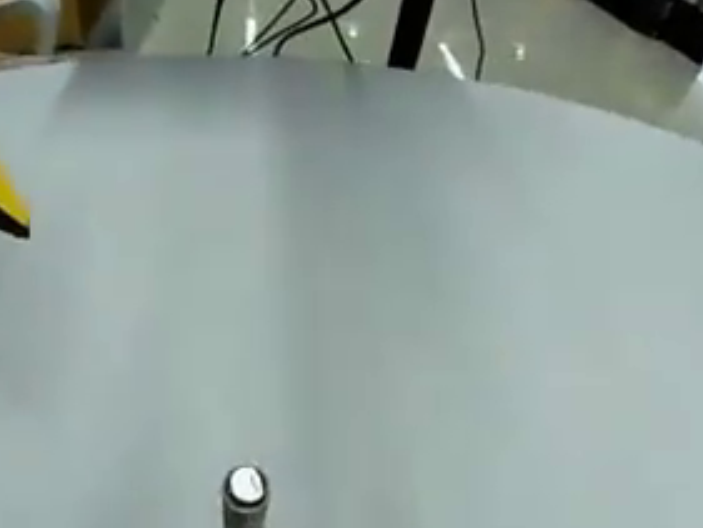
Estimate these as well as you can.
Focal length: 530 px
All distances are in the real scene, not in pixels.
A straight line from the spot at pixel 103,396 to the spot at pixel 509,6 would be 359.1 centimetres long.
The spot at pixel 103,396 is at a depth of 21.5 centimetres.
Depth-wise, the spot at pixel 509,6 exceeds the spot at pixel 58,123 by 276.7 centimetres.
Comparing how far the spot at pixel 636,56 and the spot at pixel 386,121 are from the camera, the nearer is the spot at pixel 386,121.
From where the picture was taken, the spot at pixel 156,221 is about 29.0 centimetres away.
Taking depth into account, the spot at pixel 524,23 and the spot at pixel 386,121 are 307.4 centimetres apart.
